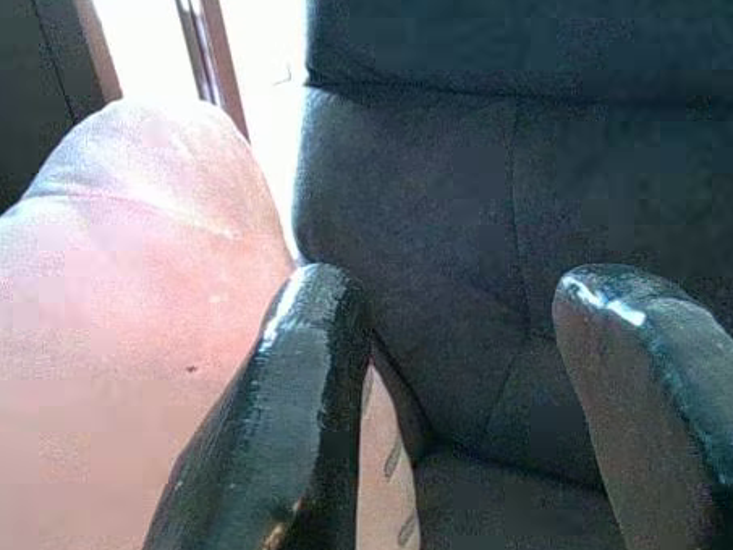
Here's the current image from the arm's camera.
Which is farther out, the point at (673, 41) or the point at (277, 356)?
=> the point at (673, 41)
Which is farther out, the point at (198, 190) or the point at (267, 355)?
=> the point at (198, 190)
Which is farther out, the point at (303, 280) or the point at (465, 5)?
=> the point at (465, 5)
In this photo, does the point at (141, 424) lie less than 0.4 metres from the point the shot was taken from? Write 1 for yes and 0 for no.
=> 1
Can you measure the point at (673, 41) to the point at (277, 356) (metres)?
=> 0.451 metres
